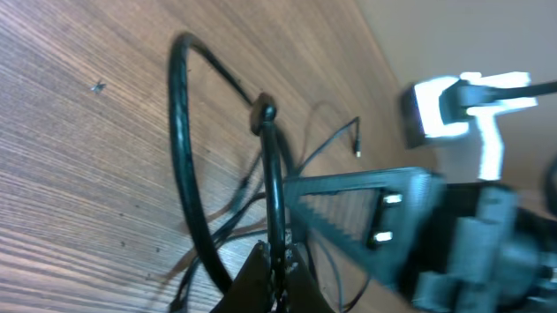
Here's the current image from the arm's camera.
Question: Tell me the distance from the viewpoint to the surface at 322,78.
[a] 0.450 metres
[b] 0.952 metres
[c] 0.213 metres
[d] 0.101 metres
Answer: [a] 0.450 metres

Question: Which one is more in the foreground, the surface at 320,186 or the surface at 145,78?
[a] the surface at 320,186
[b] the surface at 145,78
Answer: [a] the surface at 320,186

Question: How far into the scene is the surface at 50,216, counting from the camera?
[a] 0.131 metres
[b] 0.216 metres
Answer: [b] 0.216 metres

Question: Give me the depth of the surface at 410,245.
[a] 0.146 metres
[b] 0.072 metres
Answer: [a] 0.146 metres

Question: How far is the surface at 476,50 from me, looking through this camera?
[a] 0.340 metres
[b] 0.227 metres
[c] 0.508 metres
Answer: [c] 0.508 metres

